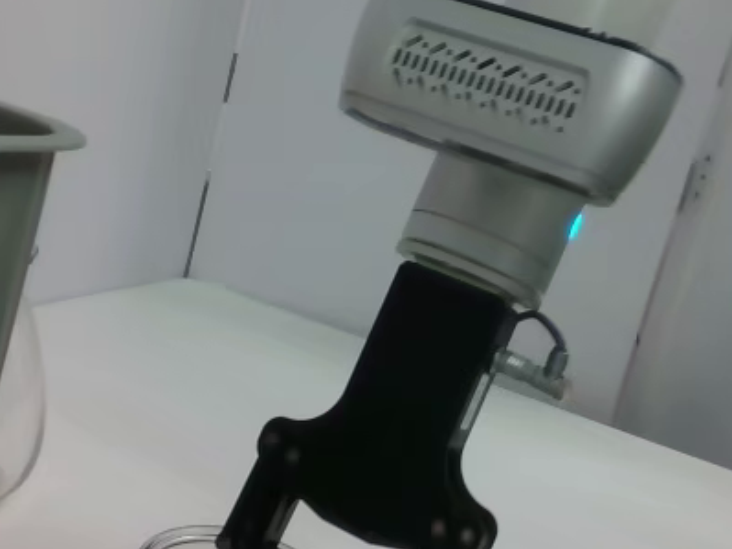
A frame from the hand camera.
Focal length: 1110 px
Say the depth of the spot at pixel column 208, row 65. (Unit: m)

0.934 m

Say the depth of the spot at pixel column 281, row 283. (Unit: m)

0.984 m

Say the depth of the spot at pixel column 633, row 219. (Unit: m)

0.905 m

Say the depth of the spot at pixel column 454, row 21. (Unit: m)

0.343 m

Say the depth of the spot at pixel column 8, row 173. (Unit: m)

0.304 m

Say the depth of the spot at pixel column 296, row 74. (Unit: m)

0.958 m

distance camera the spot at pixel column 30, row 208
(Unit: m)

0.323 m

